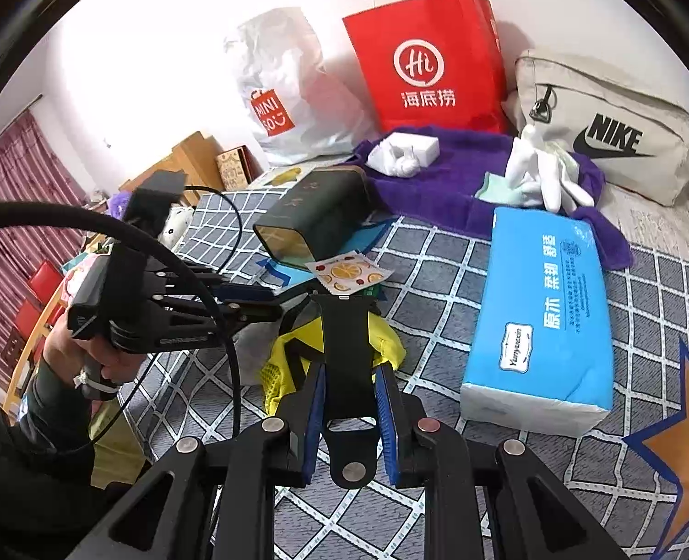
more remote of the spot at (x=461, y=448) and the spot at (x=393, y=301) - the spot at (x=393, y=301)
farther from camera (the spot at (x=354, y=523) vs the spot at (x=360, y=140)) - the spot at (x=360, y=140)
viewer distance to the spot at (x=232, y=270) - 0.343 m
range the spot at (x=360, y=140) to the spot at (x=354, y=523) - 0.551 m
